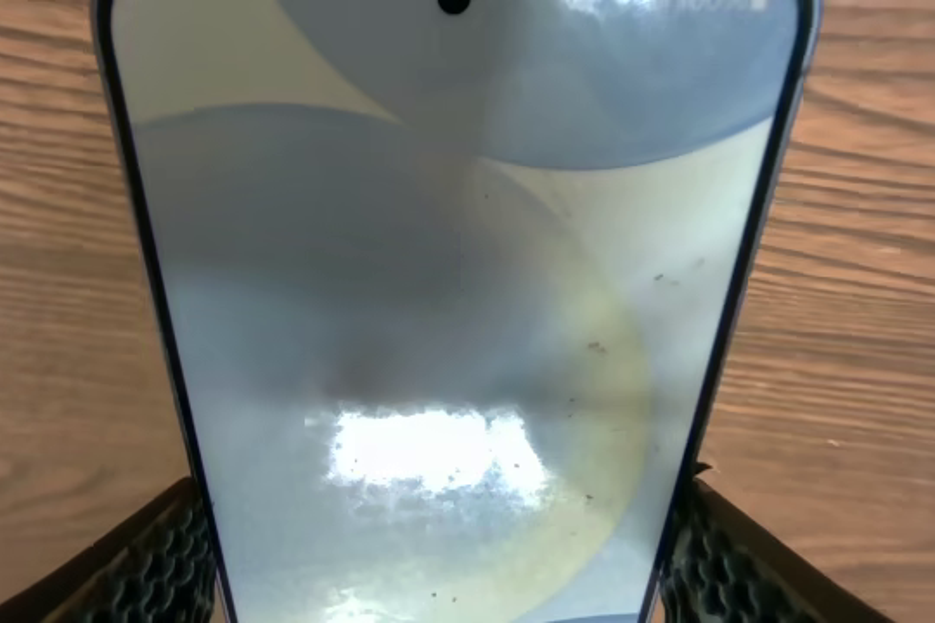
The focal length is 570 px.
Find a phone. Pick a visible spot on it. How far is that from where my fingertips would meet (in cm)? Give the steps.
Where the fingertips would meet: at (411, 511), depth ≈ 9.5 cm
Phone: at (452, 180), depth ≈ 7.0 cm
Forward = object depth − fingertip depth = 7.0 − 9.5 = -2.5 cm
Right of the fingertips ≈ 0.5 cm
Down from the fingertips ≈ -5.0 cm
Distance = √(forward² + right² + down²) = √((-2.5)² + 0.5² + (-5.0)²) = 5.6 cm
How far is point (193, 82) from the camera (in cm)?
6.6
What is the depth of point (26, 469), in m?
0.21
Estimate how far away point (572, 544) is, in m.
0.09
